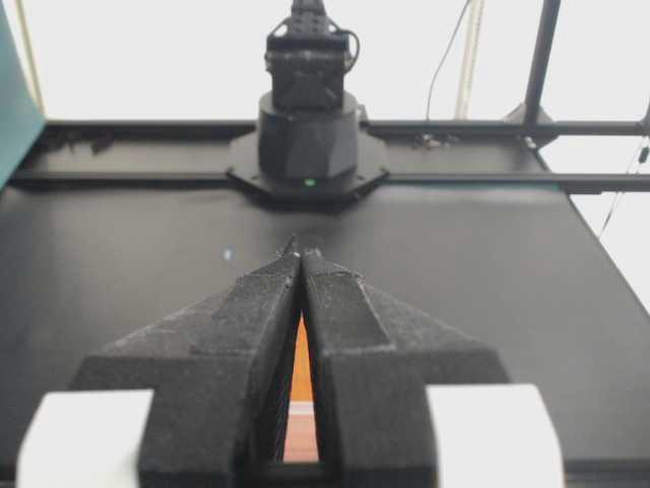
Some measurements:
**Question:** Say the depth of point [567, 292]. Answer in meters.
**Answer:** 0.576m.

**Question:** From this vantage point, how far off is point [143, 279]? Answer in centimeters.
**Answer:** 58.6cm.

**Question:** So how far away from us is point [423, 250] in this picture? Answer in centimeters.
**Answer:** 63.3cm.

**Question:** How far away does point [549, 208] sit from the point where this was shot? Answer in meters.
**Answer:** 0.712m.

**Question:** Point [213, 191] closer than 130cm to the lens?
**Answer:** Yes.

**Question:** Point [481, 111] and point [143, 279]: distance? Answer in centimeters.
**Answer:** 77.1cm.

